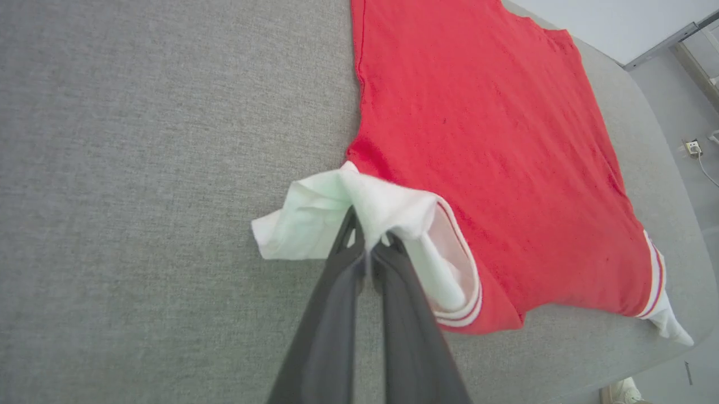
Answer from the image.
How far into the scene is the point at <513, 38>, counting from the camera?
29.0 cm
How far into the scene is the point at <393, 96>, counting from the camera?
20.3 cm
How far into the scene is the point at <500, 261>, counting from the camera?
20.8 cm
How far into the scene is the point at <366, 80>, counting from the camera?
19.9 cm
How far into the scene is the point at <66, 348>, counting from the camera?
11.3 cm
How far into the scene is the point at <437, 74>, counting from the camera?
23.0 cm
